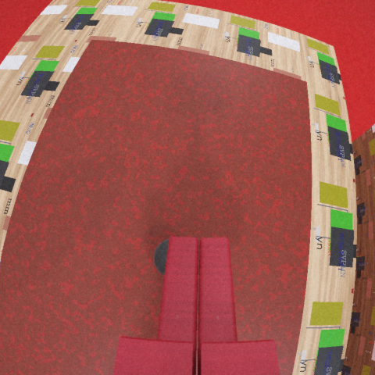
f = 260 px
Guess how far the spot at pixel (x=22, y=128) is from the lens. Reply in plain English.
Roughly 0.304 meters from the viewpoint.
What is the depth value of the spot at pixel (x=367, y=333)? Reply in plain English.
Its depth is about 0.462 meters.
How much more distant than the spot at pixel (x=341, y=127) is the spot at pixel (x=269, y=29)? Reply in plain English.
0.062 meters farther.
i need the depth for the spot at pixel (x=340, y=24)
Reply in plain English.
It's 1.629 meters away.
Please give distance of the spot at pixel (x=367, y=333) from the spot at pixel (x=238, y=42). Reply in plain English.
About 0.719 meters apart.
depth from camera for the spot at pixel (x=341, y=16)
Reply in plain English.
I'd say 1.687 meters.
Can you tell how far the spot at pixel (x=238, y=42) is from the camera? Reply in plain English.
About 0.385 meters.
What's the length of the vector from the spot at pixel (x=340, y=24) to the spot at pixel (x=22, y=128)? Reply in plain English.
Just about 2.408 meters.
